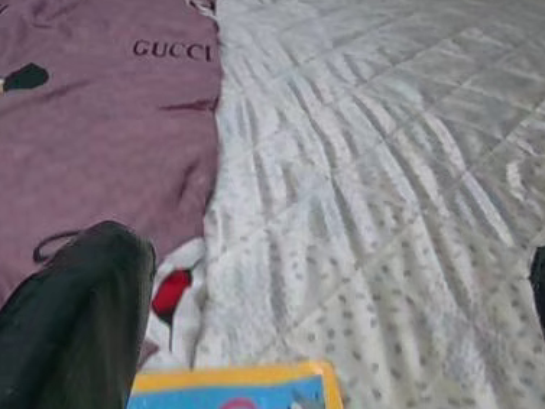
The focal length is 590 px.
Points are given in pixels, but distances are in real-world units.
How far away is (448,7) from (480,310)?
72.5cm

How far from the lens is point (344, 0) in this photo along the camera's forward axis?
1.00 meters

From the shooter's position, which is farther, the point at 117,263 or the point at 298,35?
the point at 298,35

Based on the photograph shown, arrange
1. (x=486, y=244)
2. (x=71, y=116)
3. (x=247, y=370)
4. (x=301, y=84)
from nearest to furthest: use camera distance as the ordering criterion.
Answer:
(x=247, y=370), (x=486, y=244), (x=71, y=116), (x=301, y=84)

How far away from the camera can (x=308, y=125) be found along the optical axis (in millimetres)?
645

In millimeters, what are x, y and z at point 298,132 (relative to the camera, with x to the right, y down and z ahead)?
(29, -76, 632)

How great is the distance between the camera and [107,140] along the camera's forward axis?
57.0 cm

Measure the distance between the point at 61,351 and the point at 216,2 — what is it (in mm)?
949

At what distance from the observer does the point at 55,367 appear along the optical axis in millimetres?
63

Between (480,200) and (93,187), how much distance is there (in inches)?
13.71

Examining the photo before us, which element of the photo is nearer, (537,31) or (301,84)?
(301,84)

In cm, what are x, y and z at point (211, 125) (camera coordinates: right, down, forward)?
(-6.1, -8.1, 61.3)

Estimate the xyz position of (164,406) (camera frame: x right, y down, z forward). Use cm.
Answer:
(-6.1, 11.5, 33.2)

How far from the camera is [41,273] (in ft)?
0.25

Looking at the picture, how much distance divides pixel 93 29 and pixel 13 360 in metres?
0.78

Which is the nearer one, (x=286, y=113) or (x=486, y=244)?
(x=486, y=244)

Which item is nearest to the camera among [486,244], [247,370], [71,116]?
[247,370]

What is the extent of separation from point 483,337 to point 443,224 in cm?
12.9

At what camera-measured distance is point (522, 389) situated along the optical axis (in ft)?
1.21

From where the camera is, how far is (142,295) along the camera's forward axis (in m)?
0.10

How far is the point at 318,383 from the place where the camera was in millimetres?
353

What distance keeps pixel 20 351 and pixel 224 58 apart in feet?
2.45

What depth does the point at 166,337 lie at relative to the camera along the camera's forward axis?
1.225 feet
